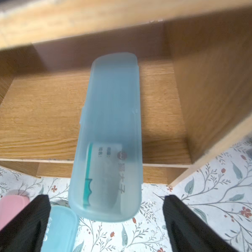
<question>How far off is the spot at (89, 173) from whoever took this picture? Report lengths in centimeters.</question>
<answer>approx. 14.2 cm</answer>
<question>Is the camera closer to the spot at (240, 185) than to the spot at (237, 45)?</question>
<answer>no</answer>
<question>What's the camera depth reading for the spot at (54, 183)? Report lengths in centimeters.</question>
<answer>approx. 33.5 cm</answer>
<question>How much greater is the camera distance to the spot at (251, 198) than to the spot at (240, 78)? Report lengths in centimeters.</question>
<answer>approx. 21.7 cm</answer>
